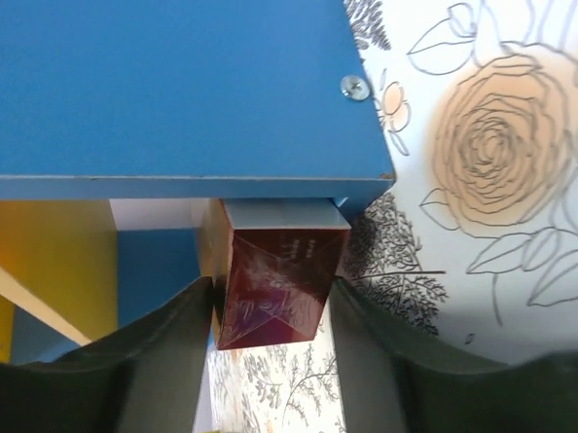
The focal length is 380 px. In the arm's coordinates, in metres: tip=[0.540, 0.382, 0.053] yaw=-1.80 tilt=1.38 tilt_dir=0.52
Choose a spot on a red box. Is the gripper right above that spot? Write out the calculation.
Red box: at (270, 252)
Going straight down, the gripper lands at: (346, 282)
Offset right in the picture ≈ 0.027 m (measured parallel to the ground, though from here the point appears left of the landing spot)
Offset up in the picture ≈ 0.017 m
Picture right, in the arm's axes = (cos(yaw), sin(yaw)) = (cos(-1.80), sin(-1.80)) = (-0.227, -0.974)
Picture up, in the arm's axes = (-sin(yaw), cos(yaw)) = (0.974, -0.227)
Move = offset right × picture right + offset up × picture up = 0.027 × (-0.227, -0.974) + 0.017 × (0.974, -0.227) = (0.010, -0.030) m
Goal = tip + move = (0.540, 0.382) + (0.010, -0.030) = (0.550, 0.352) m
Length of the move = √(0.010² + (-0.030)²) = 0.032 m
Lined up (within 0.02 m)? 0.032 ≥ 0.02, so no
